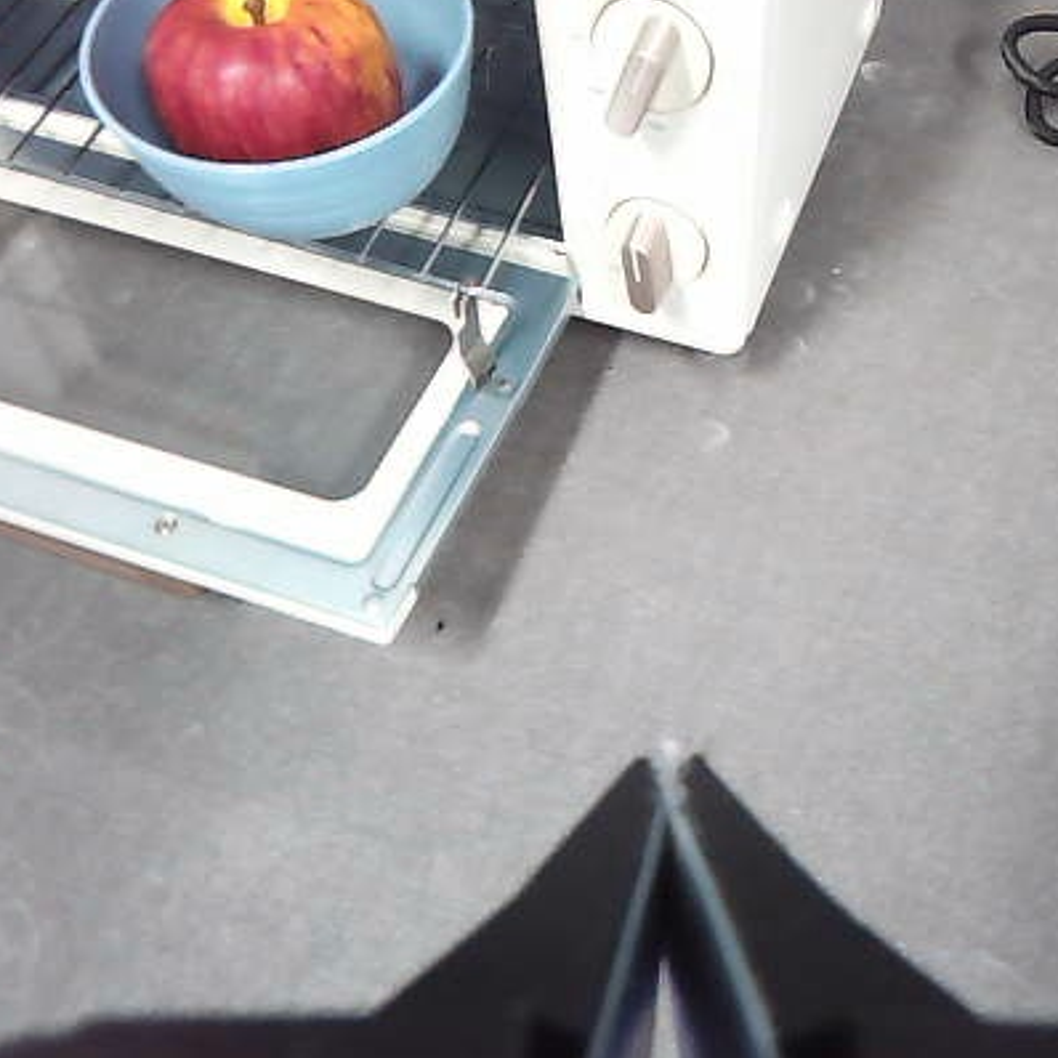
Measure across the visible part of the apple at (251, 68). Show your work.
Physical size ≈ 7.3 cm
Endpoints: (151, 94), (388, 35)
Apparent size = √((388 − 151)² + (94 − 35)²) = 244 px
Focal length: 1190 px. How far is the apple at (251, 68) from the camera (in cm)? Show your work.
Distance = focal length × physical size / apparent size = 1190 × 7.3 / 244 = 35.6 cm
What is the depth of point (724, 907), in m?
0.093
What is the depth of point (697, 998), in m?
0.101
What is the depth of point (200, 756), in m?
0.406
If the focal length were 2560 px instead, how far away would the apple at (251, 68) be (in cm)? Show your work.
Distance = focal length × physical size / apparent size = 2560 × 7.3 / 244 = 76.6 cm
